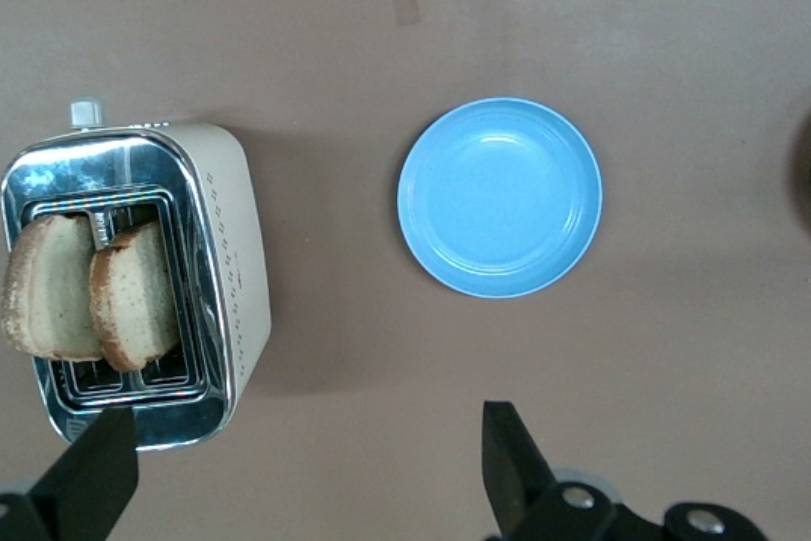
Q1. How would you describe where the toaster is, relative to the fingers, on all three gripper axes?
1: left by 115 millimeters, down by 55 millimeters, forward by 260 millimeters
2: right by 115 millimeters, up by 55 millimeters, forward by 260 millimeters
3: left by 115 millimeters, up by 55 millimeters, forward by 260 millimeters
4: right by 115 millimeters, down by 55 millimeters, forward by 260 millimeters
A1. 3

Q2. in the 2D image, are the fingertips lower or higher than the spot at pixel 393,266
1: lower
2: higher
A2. 1

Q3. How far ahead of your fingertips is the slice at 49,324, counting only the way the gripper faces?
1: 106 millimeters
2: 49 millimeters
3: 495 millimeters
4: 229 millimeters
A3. 4

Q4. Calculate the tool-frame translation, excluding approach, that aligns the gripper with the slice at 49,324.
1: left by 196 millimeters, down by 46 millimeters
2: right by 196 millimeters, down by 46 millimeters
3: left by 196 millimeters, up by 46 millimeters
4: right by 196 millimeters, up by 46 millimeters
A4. 1

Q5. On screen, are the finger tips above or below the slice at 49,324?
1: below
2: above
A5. 1

